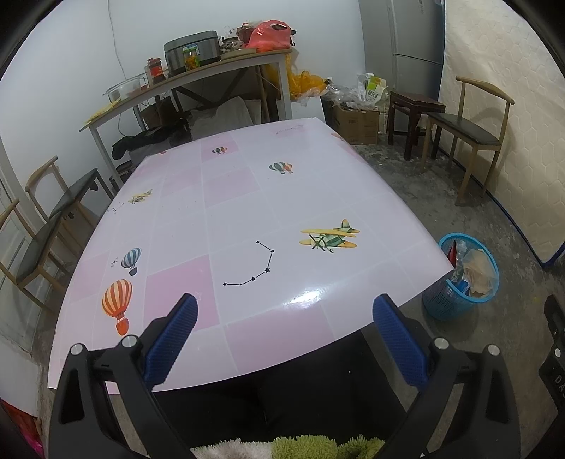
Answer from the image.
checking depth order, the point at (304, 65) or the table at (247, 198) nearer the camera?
The table at (247, 198), by the look of it.
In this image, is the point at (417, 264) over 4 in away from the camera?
yes
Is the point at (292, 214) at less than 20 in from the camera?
yes
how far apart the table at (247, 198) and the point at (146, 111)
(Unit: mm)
Around 1921 mm, point to point.
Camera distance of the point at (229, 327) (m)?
That's 0.191 m.
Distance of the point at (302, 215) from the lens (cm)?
That's 28.9 cm.
